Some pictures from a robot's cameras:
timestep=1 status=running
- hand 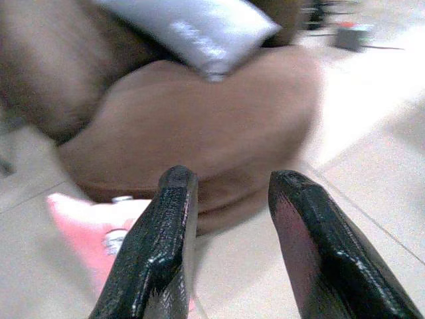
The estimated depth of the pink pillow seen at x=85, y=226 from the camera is 48.7 cm.
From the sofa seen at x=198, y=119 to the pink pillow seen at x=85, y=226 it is 30.0 cm.
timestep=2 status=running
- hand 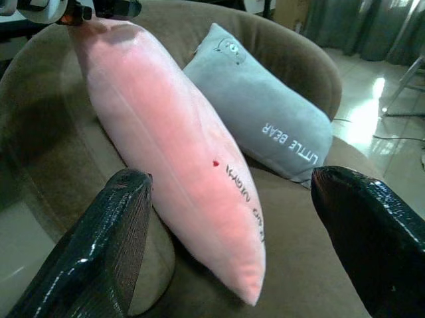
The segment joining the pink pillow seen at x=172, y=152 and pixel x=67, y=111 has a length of 15.9 cm.
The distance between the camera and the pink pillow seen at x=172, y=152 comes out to 34.0 cm.
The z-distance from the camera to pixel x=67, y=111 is 36.5 cm.
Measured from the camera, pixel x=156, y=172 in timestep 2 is 34.5 cm away.
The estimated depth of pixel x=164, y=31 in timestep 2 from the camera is 61.6 cm.
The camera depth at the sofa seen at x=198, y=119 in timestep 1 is 57.6 cm.
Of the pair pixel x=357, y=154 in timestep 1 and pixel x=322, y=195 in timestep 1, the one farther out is pixel x=357, y=154 in timestep 1.
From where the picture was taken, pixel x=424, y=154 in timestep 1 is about 85.9 cm away.
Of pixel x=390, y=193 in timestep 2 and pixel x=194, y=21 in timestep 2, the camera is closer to pixel x=390, y=193 in timestep 2.
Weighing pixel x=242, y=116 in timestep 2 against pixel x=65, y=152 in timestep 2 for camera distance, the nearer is pixel x=65, y=152 in timestep 2.
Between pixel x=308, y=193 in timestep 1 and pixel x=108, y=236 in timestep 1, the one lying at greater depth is pixel x=108, y=236 in timestep 1.
